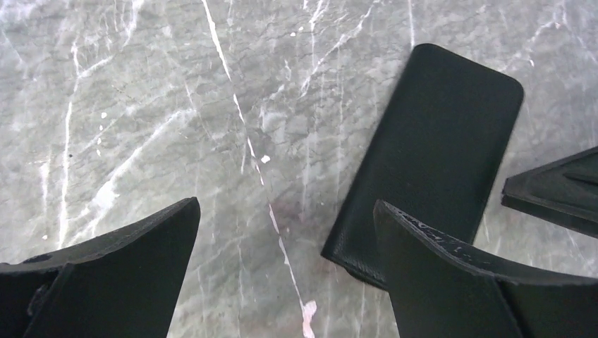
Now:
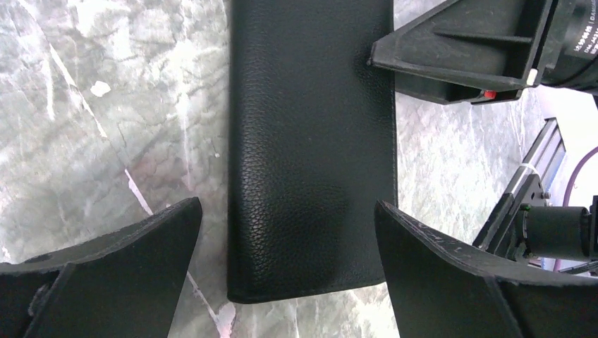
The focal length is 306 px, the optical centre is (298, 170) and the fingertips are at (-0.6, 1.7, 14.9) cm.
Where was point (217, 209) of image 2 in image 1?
[316, 237]
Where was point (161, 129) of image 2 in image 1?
[292, 183]
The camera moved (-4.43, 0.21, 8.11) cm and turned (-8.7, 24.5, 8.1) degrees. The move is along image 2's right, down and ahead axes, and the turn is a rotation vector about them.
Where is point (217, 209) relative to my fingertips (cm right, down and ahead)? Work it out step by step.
Match in image 1: (316, 237)
Lens distortion: small
Without the rotation = (316, 237) rotated by (8.7, -24.5, -8.1) degrees = (188, 198)
Parallax in x = 188 − 217 = -29 px
Pixels from centre = 188 − 298 = -110 px
Depth = (focal length × move right − pixels from centre × move ahead) ÷ parallax = (306 × (-4.43) − (-110) × 8.11) ÷ (-29) = (-1355.58 − (-892.1)) ÷ (-29) = -463.48 ÷ (-29) = 16.0 cm
Right of the camera = (x − centre x) × depth ÷ focal length = (217 − 298) × 16.0 ÷ 306 = -4.2 cm
Down from the camera = (y − centre y) × depth ÷ focal length = (209 − 170) × 16.0 ÷ 306 = 2.0 cm
Offset = (right, down, depth) − fingertips = (-4.2, 2.0, 16.0) − (-0.6, 1.7, 14.9) = (-3.6, 0.3, 1.1) cm
Between the fingers? maybe
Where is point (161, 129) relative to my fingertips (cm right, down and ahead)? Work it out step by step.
Match in image 1: (292, 183)
Lens distortion: small
Without the rotation = (292, 183) rotated by (8.7, -24.5, -8.1) degrees = (150, 146)
Parallax in y = 146 − 129 = 17 px
Pixels from centre = 146 − 170 = -24 px
Depth = (focal length × move down − pixels from centre × move ahead) ÷ parallax = (306 × 0.21 − (-24) × 8.11) ÷ 17 = (64.26 − (-194.64)) ÷ 17 = 258.9 ÷ 17 = 15.2 cm
Right of the camera = (x − centre x) × depth ÷ focal length = (161 − 298) × 15.2 ÷ 306 = -6.8 cm
Down from the camera = (y − centre y) × depth ÷ focal length = (129 − 170) × 15.2 ÷ 306 = -2.0 cm
Offset = (right, down, depth) − fingertips = (-6.8, -2.0, 15.2) − (-0.6, 1.7, 14.9) = (-6.2, -3.7, 0.3) cm
Between the fingers? no
